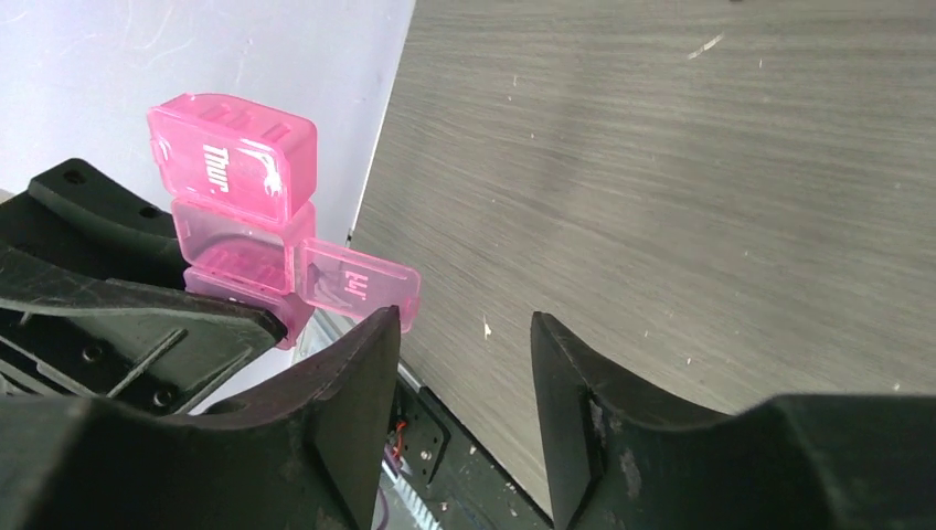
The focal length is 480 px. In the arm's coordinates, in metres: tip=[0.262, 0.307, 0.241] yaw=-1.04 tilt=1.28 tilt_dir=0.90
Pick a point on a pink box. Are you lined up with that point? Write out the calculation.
Pink box: at (235, 154)
Where the gripper would land if lowered vertically: (744, 348)
Offset right in the picture ≈ -0.013 m
Offset up in the picture ≈ 0.040 m
Picture right, in the arm's axes = (cos(yaw), sin(yaw)) = (cos(-1.04), sin(-1.04)) = (0.506, -0.862)
Picture up, in the arm's axes = (-sin(yaw), cos(yaw)) = (0.862, 0.506)
Move = offset right · picture right + offset up · picture up = -0.013 · (0.506, -0.862) + 0.040 · (0.862, 0.506) = (0.028, 0.031) m
Target = tip + move = (0.262, 0.307) + (0.028, 0.031) = (0.290, 0.338) m
Distance to move = √(0.028² + 0.031²) = 0.042 m
Lined up (within 0.02 m)? 0.042 ≥ 0.02, so no
